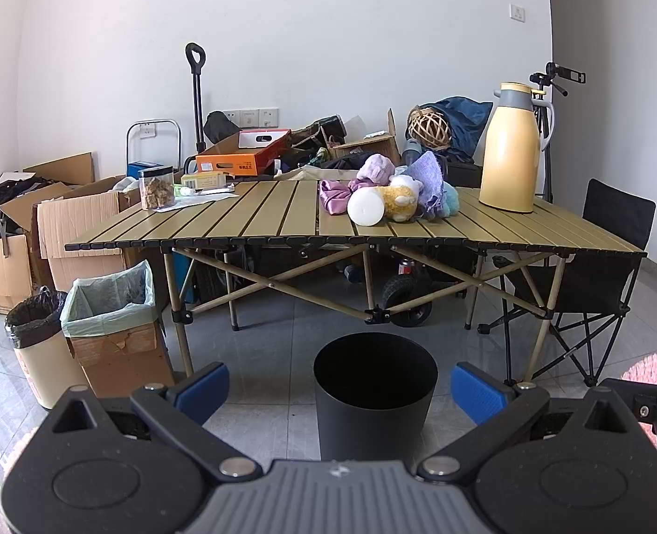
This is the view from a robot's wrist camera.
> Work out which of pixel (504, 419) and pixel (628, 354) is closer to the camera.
Pixel (504, 419) sits closer.
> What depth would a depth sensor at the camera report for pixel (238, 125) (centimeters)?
Looks like 144.7 centimeters.
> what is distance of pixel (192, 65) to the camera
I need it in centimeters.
I'd say 109.0 centimeters.
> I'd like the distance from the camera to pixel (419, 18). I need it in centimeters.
Somewhere near 127.4 centimeters.
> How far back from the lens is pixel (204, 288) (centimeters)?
124.4 centimeters, roughly.
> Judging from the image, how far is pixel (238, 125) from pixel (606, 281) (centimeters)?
Close to 153.3 centimeters.
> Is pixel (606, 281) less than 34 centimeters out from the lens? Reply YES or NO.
NO
